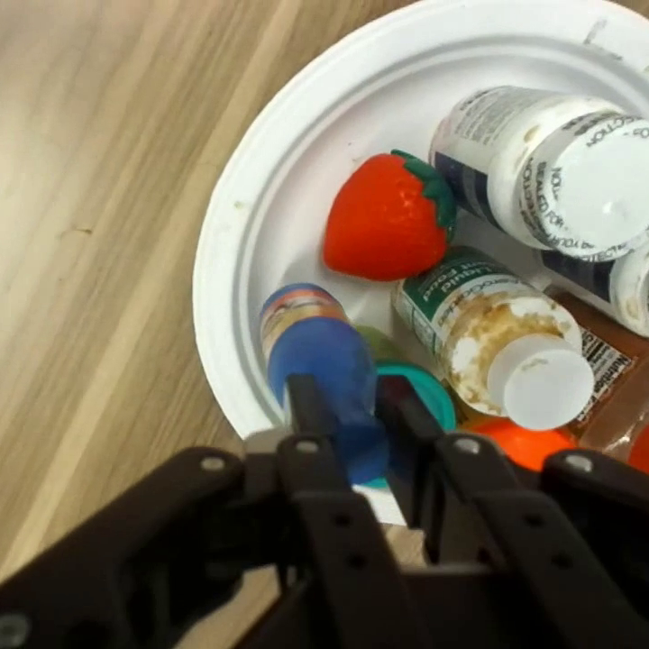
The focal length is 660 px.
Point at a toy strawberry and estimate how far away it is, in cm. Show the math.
Pixel: (385, 220)
Endpoints: (372, 279), (413, 156)
Span in the image = sqrt((413 - 372)**2 + (279 - 156)**2) = 130 px
True span ~ 4.5 cm
Depth = focal length * true span / span in the image = 660 * 4.5 / 130 = 22.8 cm
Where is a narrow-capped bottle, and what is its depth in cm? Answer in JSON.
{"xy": [489, 333], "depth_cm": 20.3}
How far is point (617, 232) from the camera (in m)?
0.18
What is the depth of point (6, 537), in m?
0.32
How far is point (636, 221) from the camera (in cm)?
18.2
